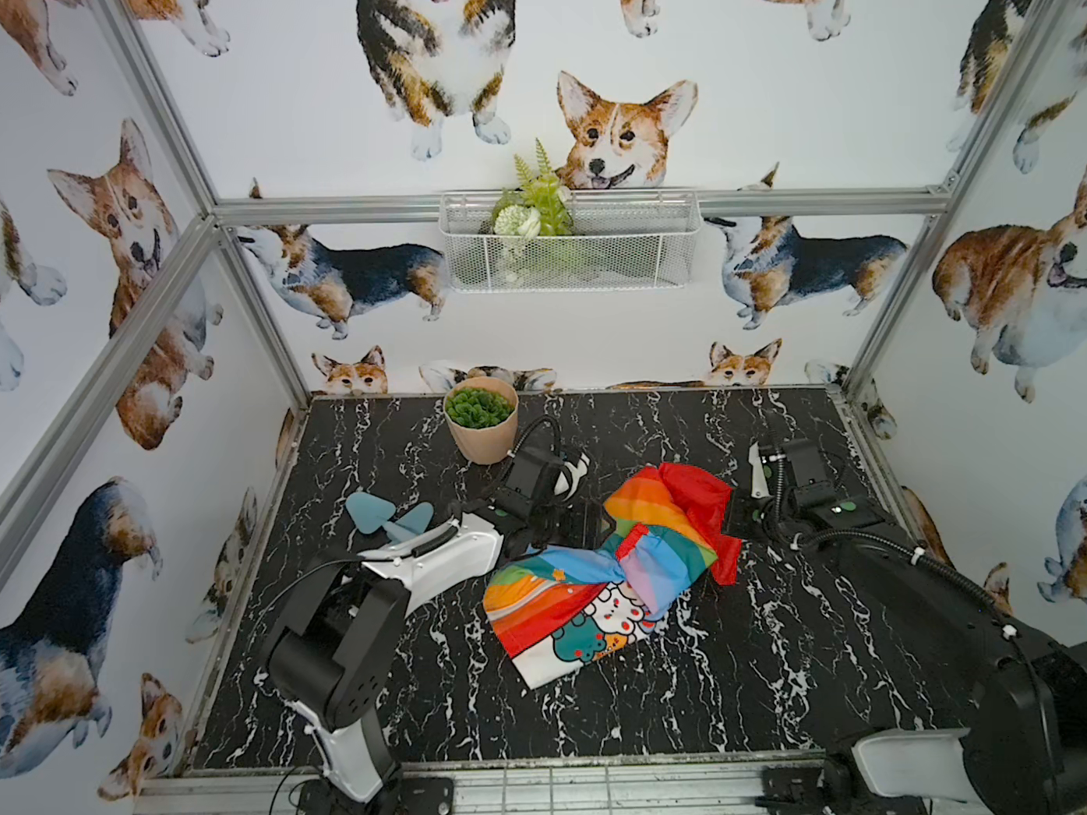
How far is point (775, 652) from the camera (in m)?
0.886
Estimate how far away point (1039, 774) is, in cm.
41.7
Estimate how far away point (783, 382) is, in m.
1.285
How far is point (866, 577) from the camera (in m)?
0.571
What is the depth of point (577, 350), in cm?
122.7
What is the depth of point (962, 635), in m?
0.476
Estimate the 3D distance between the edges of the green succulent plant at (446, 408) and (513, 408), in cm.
12.3
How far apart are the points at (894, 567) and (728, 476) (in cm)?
56.4
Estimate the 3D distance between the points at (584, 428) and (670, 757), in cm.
60.9
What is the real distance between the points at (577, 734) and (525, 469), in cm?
39.0
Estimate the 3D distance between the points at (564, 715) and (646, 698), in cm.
12.2
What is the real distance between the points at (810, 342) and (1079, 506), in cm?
54.9
